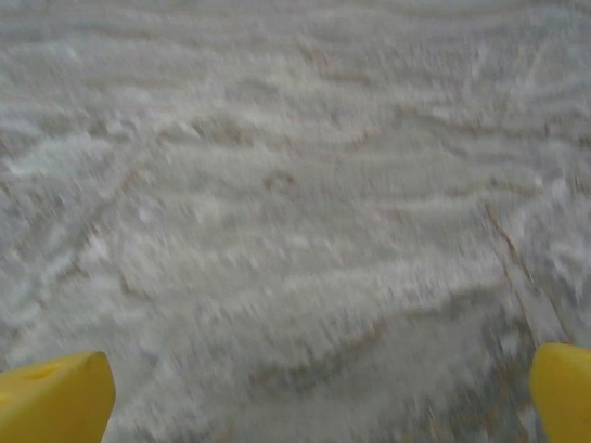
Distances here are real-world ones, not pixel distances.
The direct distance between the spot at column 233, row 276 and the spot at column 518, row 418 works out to 11.5 centimeters.
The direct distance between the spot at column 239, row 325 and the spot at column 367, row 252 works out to 6.0 centimeters.
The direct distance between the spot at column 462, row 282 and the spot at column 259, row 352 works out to 8.5 centimeters.
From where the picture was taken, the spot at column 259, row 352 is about 15.8 centimeters away.
